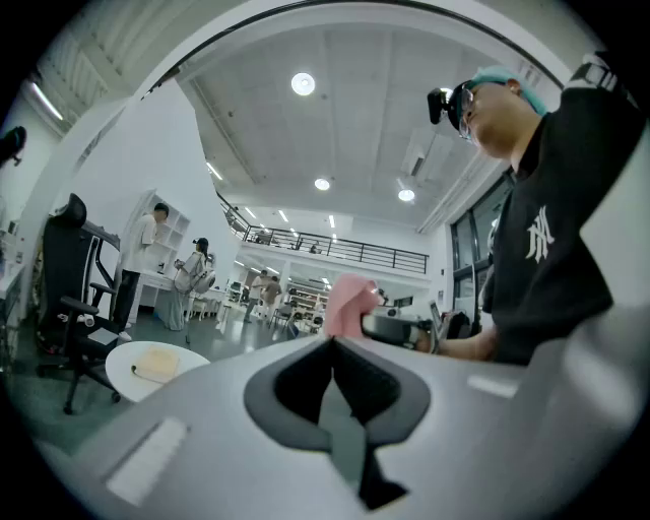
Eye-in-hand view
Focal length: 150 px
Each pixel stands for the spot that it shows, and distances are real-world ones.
Input: How far are point 427,192 and point 197,176 from each other?
Output: 690 cm
Input: I'm wondering how far point 314,119 is from point 297,279.
Output: 570 cm
Input: I want the one farther from the camera, point 297,279 or point 314,119.
Output: point 297,279
